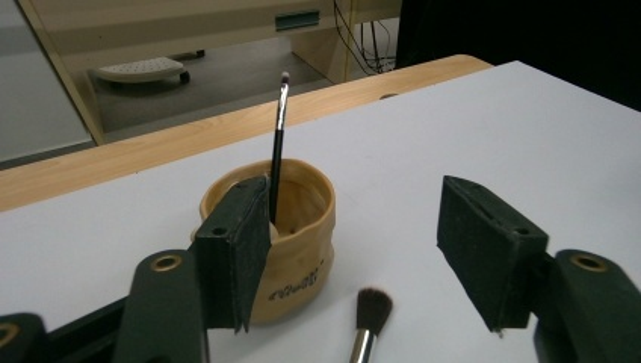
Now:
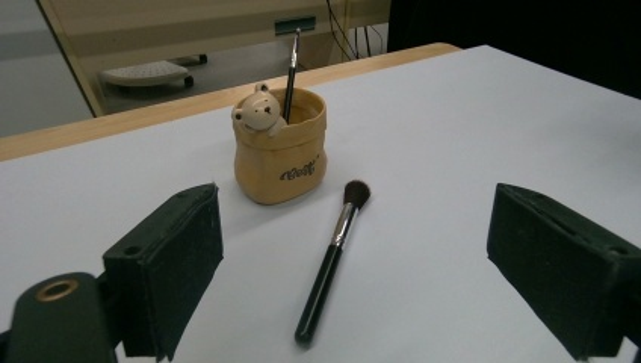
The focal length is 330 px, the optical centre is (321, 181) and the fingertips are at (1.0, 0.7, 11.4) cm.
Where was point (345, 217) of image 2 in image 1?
[360, 350]
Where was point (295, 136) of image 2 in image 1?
[292, 251]
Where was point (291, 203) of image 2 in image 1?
[287, 319]
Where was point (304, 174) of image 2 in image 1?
[302, 288]
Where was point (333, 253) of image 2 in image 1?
out of view
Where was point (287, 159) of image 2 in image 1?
[280, 278]
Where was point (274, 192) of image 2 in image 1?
[264, 313]
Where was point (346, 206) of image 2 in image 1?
[361, 334]
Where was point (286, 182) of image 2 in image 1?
[278, 301]
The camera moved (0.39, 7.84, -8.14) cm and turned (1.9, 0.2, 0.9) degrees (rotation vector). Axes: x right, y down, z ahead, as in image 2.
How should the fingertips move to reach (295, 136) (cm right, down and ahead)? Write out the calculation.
Same point in image 1: (292, 251)
Lens distortion: small
Without the rotation = (292, 251) rotated by (-1.9, -0.2, -0.9) degrees = (292, 263)
Disparity in y = 263 − 136 = 127 px
Pixels from centre = 263 − 181 = 82 px
Depth = (focal length × move down − pixels from centre × move ahead) / disparity = (330 × 7.84 − 82 × (-8.14)) / 127 = (2587.2 − (-667.48)) / 127 = 3254.68 / 127 = 25.6 cm
Right of the camera = (x − centre x) × depth / focal length = (295 − 321) × 25.6 / 330 = -2.0 cm
Down from the camera = (y − centre y) × depth / focal length = (136 − 181) × 25.6 / 330 = -3.5 cm
From the fingertips = (right, down, depth) − fingertips = (-2.0, -3.5, 25.6) − (1.0, 0.7, 11.4) = (-3.0, -4.2, 14.2) cm
Between the fingers? no
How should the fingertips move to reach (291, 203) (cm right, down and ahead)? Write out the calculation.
Same point in image 1: (287, 319)
Lens distortion: small
Without the rotation = (287, 319) rotated by (-1.9, -0.2, -0.9) degrees = (288, 333)
Disparity in y = 333 − 203 = 130 px
Pixels from centre = 333 − 181 = 152 px
Depth = (focal length × move down − pixels from centre × move ahead) / disparity = (330 × 7.84 − 152 × (-8.14)) / 130 = (2587.2 − (-1237.28)) / 130 = 3824.48 / 130 = 29.4 cm
Right of the camera = (x − centre x) × depth / focal length = (291 − 321) × 29.4 / 330 = -2.7 cm
Down from the camera = (y − centre y) × depth / focal length = (203 − 181) × 29.4 / 330 = 2.0 cm
From the fingertips = (right, down, depth) − fingertips = (-2.7, 2.0, 29.4) − (1.0, 0.7, 11.4) = (-3.7, 1.3, 18.0) cm
Between the fingers? no
